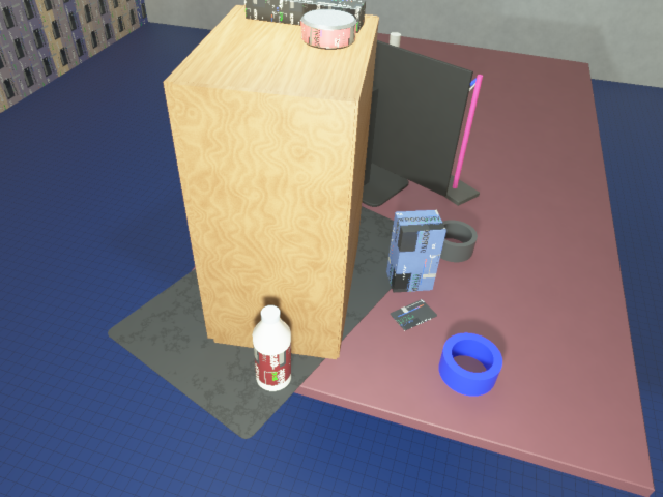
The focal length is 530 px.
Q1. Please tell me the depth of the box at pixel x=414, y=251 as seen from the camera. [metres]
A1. Looks like 1.075m.

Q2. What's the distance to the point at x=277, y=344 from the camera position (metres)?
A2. About 0.872m.

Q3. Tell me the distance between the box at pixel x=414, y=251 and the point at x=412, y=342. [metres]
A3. ~0.182m

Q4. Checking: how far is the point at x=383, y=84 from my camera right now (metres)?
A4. Somewhere near 1.269m.

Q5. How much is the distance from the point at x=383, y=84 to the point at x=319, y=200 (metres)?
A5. Roughly 0.608m.

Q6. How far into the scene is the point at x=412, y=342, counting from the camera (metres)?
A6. The point at x=412, y=342 sits about 1.049m away.

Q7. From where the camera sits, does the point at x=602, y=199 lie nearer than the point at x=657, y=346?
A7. yep

